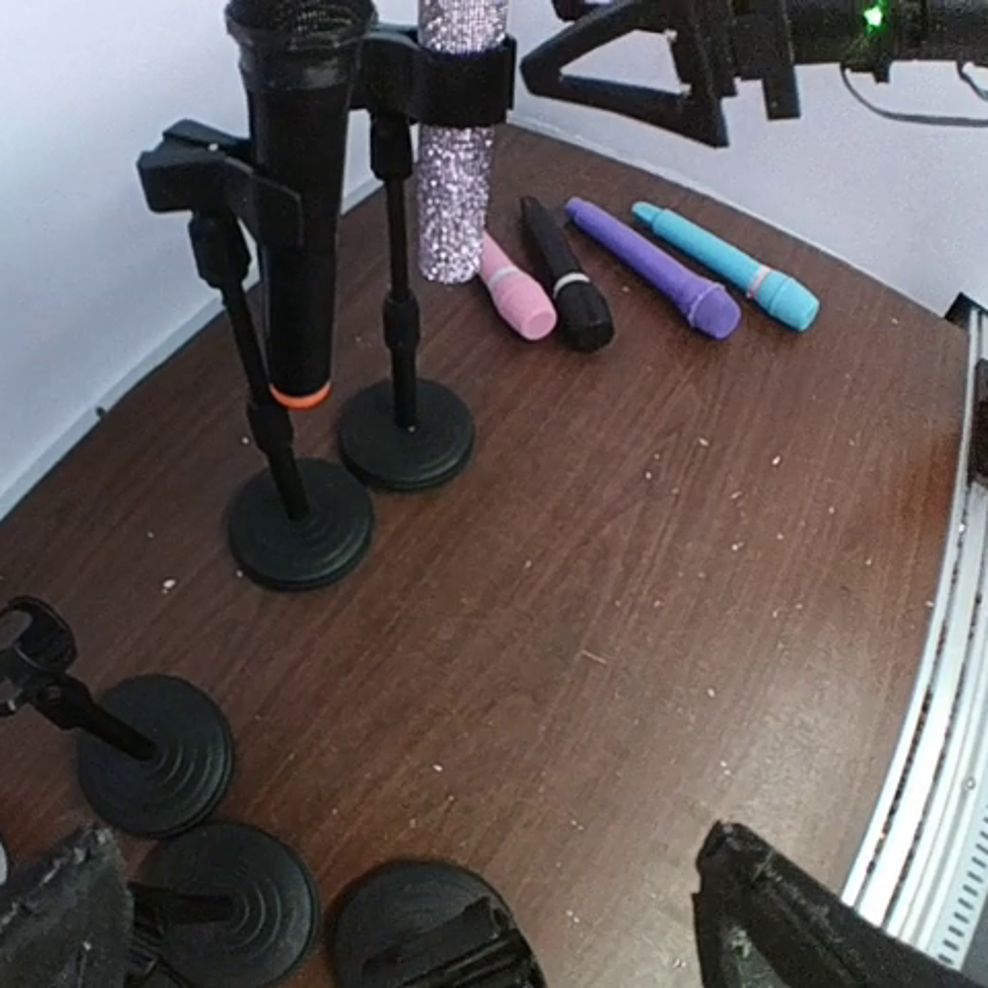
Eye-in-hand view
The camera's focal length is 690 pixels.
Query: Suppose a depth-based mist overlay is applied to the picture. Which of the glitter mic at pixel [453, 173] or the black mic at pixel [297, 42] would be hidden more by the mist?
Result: the glitter mic
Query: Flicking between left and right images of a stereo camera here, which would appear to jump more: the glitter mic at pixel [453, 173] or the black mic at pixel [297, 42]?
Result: the black mic
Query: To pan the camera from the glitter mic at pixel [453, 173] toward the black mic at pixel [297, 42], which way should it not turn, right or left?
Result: right
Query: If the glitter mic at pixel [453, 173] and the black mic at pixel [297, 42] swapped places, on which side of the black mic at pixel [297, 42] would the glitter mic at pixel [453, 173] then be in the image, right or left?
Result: left
